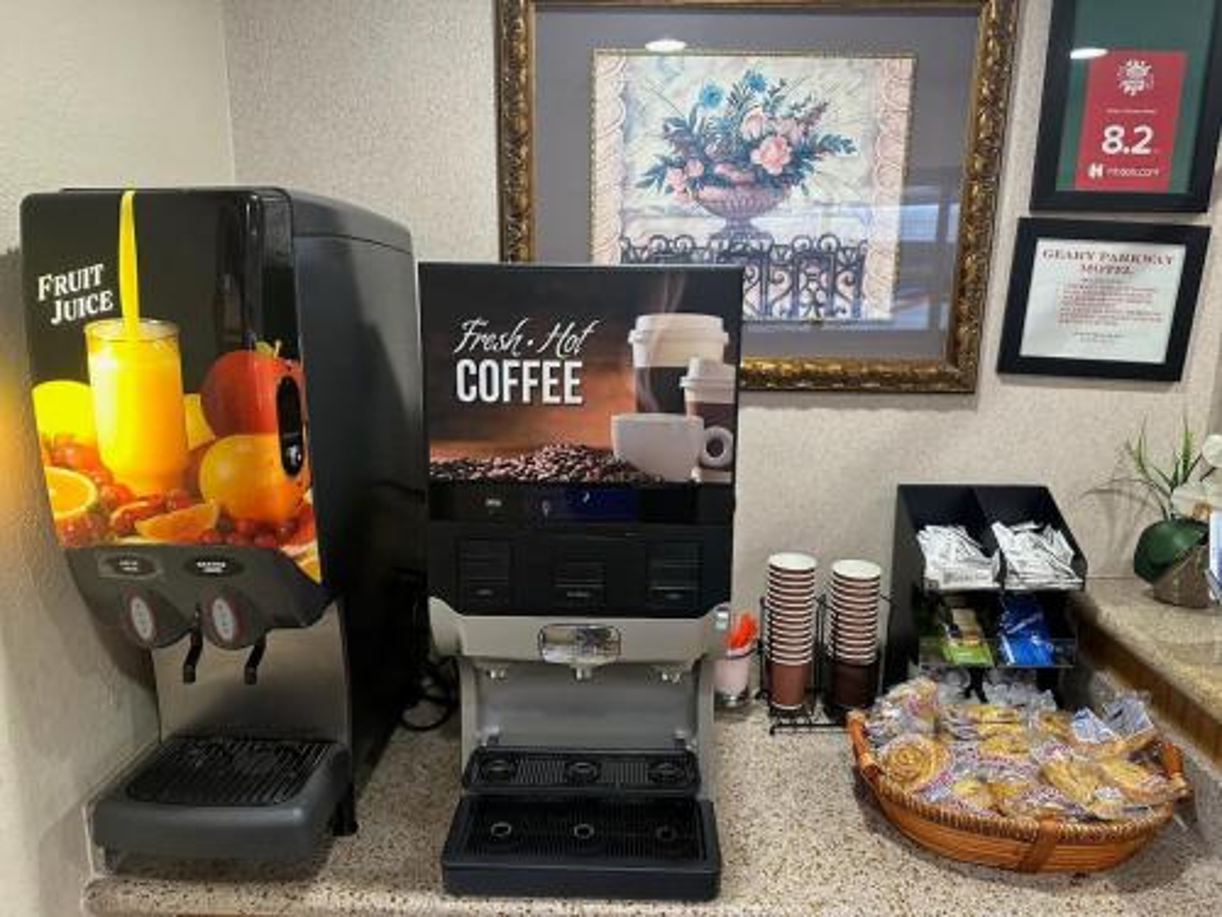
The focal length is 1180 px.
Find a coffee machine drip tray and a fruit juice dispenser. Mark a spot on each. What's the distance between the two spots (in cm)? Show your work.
Coffee machine drip tray: at (582, 847), depth: about 128.6 cm
Fruit juice dispenser: at (238, 492), depth: about 119.0 cm
Gap in the image plane: about 52.1 cm
Depth gap = 128.6 - 119.0 = 9.6 cm
Distance = sqrt(gap in the image plane^2 + depth gap^2) = sqrt(52.1^2 + 9.6^2) = 53.0 cm
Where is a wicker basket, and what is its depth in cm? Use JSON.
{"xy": [1010, 832], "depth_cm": 130.7}
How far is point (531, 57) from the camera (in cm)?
165.3
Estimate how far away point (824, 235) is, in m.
1.690
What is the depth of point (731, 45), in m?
1.644
